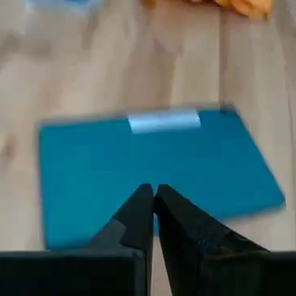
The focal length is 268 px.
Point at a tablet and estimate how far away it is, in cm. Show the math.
Pixel: (154, 160)
Edge pixels: (41, 187), (264, 162)
Size in pixels = √((264 - 41)² + (187 - 162)²) = 224 px
Actual size ≈ 19.4 cm
Distance = focal length · actual size / size in pixels = 268 · 19.4 / 224 = 23.2 cm
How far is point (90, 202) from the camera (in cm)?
19.8
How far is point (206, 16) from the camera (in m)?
0.356
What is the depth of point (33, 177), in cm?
20.2
